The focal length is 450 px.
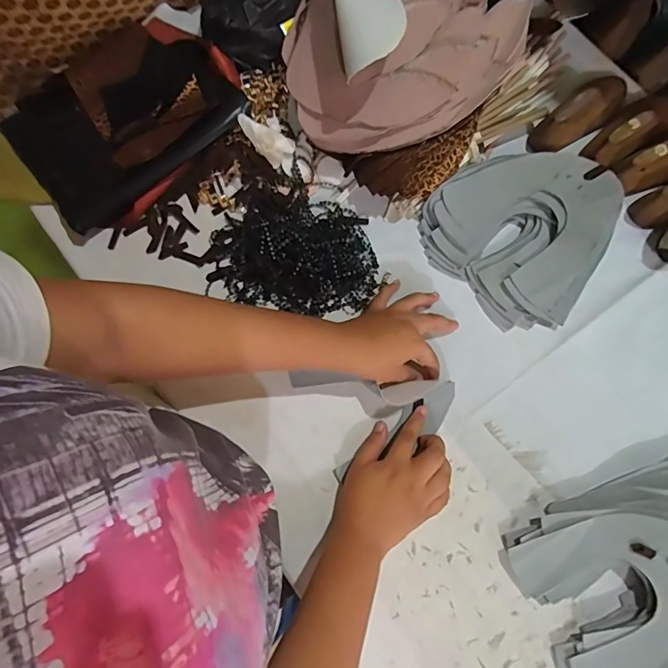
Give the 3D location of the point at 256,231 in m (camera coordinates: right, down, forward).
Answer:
(-0.087, -0.116, 0.494)

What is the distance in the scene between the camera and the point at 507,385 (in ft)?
1.611

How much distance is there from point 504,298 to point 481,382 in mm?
97

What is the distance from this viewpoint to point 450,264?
20.26 inches

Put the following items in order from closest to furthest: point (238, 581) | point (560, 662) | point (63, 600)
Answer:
point (63, 600)
point (238, 581)
point (560, 662)

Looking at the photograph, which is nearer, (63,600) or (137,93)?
(63,600)

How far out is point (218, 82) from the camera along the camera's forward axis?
52.4 cm

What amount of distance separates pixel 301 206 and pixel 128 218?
0.201 meters

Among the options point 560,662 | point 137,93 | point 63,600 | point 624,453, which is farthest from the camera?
point 137,93

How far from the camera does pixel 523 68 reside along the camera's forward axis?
0.533 meters

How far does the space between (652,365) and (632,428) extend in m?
0.075

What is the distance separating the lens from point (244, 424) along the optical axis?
1.533 ft

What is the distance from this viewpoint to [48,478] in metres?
0.167

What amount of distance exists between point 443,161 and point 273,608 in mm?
445

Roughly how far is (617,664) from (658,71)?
70.8 cm

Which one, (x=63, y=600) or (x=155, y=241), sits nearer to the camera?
(x=63, y=600)

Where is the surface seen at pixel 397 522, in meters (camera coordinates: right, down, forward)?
(0.058, 0.173, 0.420)

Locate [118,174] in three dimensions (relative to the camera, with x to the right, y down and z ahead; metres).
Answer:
(-0.245, -0.181, 0.492)

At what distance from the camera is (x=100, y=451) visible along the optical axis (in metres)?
0.189

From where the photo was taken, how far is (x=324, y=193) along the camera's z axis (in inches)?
20.76

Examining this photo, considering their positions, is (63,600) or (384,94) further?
(384,94)

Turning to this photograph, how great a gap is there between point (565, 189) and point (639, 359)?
20.3 cm

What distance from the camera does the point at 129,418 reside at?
21.6 centimetres
